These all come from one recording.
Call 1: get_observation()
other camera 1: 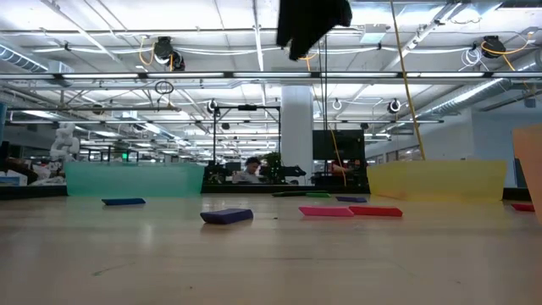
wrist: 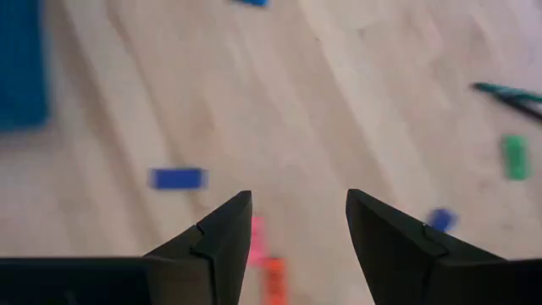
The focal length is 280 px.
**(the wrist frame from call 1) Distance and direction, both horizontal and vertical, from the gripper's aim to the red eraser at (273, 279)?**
Left 1.1 cm, down 15.6 cm

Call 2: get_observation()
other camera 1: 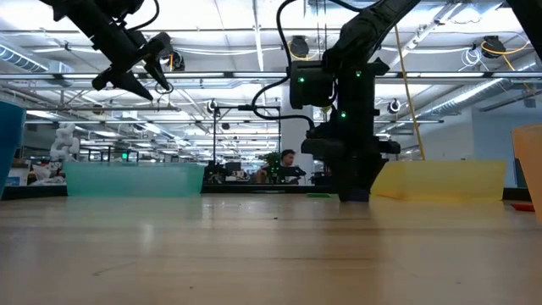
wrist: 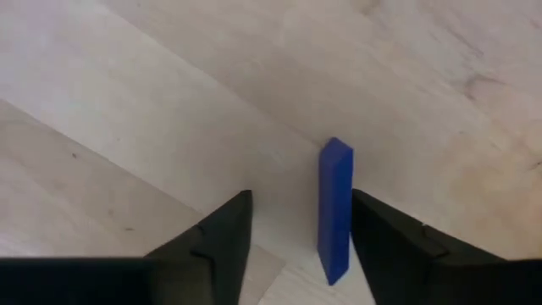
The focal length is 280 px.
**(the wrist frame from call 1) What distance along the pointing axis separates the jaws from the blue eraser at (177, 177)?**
15.5 cm

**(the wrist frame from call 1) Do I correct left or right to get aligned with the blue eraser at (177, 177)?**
Left

